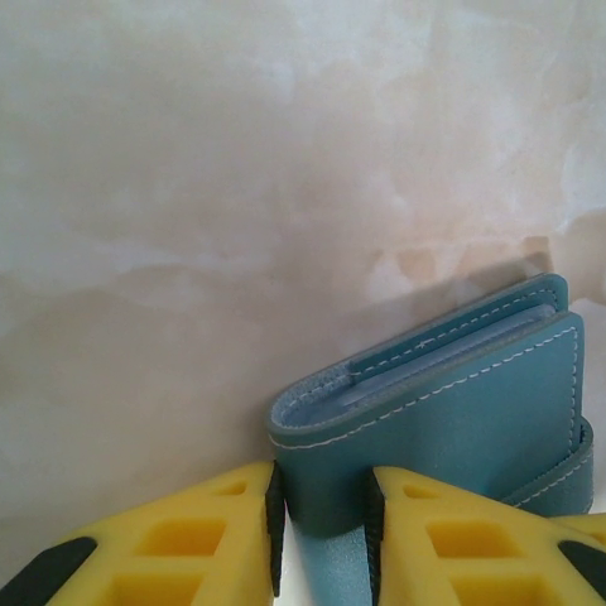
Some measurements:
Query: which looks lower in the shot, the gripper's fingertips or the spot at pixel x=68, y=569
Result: The spot at pixel x=68, y=569 is lower in the shot.
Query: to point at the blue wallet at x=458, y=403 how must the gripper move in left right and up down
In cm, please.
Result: Go 2.6 centimetres right and 1.2 centimetres up.
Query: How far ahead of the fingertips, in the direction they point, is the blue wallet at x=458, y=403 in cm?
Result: Around 1.0 centimetres to go.
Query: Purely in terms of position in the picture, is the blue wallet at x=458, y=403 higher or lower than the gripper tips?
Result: The blue wallet at x=458, y=403 is higher in the picture.
